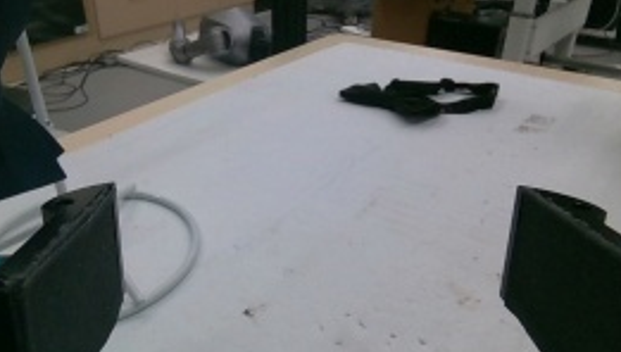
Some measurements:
Can you tell me which is farther away, pixel (505, 110) or pixel (555, 24)?

Pixel (555, 24)

Can you tell me which is farther away, pixel (143, 84) or pixel (310, 191)?

Pixel (143, 84)

Can you tell me which is farther away, pixel (115, 277) or pixel (320, 162)?

Pixel (320, 162)

what depth is pixel (479, 141) at
I need it in cm. Round it.

46 centimetres

If I drew a straight line from pixel (143, 84) to pixel (320, 162), how long would it be in cm? Round it.

218 centimetres

Length of the straight line joining pixel (505, 110) and pixel (479, 141) in cm? Round it.

9 centimetres

